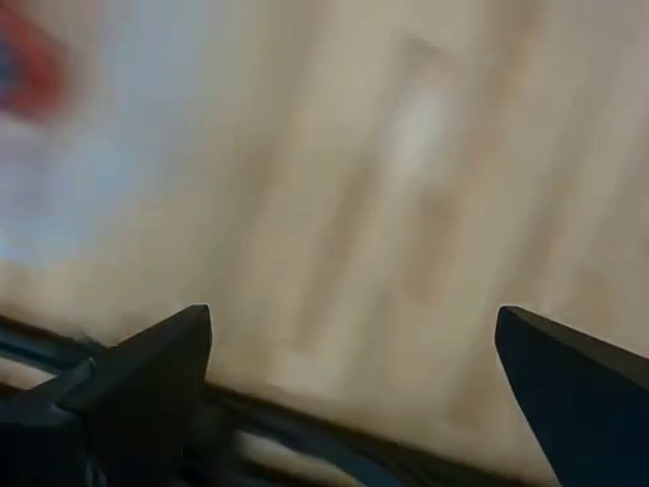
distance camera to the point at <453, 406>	339 mm.
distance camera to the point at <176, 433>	86 mm.
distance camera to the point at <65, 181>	309 mm.
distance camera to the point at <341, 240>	316 mm.
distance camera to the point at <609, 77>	296 mm.
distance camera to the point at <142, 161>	306 mm.
